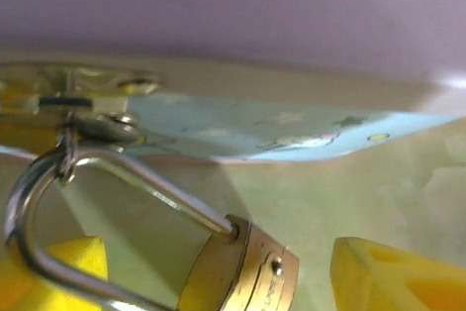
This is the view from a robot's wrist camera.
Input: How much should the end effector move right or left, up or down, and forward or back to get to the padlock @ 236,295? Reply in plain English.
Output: 0.2 in to the right, 0.0 in down and 0.7 in back in the hand's frame.
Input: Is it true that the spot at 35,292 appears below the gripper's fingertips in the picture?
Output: Yes.
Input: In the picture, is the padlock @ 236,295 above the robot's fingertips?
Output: No.
